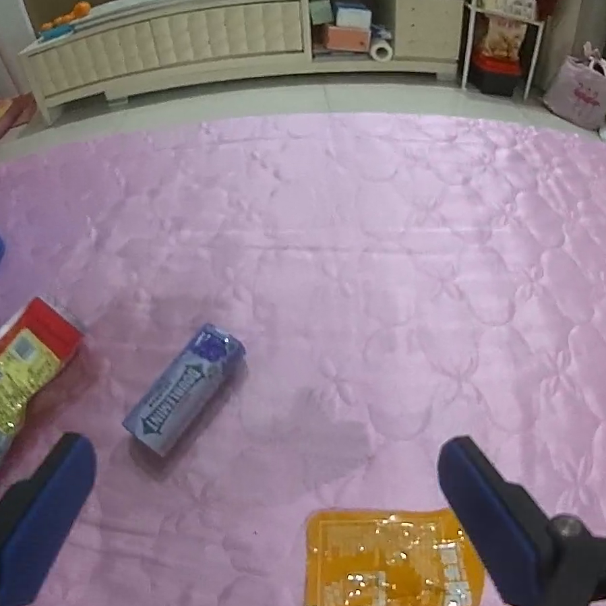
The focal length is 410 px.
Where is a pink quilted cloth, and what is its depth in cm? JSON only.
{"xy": [467, 280], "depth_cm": 25.1}
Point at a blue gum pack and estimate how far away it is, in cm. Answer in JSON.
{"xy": [187, 381], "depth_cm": 21.1}
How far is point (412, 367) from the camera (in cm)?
22.1
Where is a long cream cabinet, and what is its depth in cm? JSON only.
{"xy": [238, 37], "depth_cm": 118.5}
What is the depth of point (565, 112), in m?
1.10
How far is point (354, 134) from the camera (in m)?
0.36
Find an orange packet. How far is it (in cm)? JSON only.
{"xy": [389, 569], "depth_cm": 15.7}
